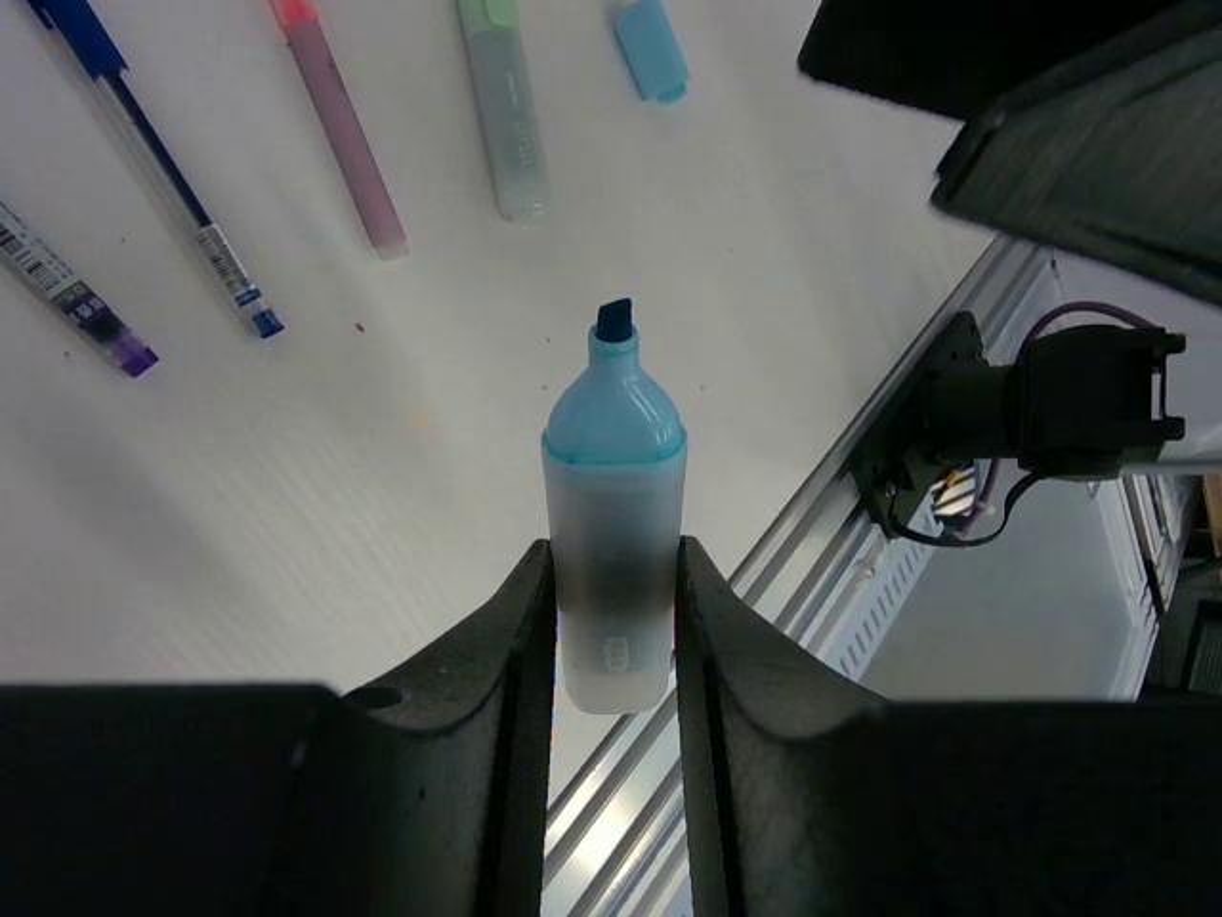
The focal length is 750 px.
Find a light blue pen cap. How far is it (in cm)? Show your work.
Location: (646, 39)
Endpoints: (627, 62), (676, 43)
Size in the image = sqrt((676 - 627)^2 + (62 - 43)^2) = 53 px
Actual size: about 2.4 cm
Depth = focal length * actual size / size in the image = 750 * 2.4 / 53 = 34.0 cm
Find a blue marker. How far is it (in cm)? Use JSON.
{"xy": [100, 46], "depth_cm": 21.1}
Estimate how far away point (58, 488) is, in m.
0.209
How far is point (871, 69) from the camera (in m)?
0.115
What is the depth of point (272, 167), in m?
0.248
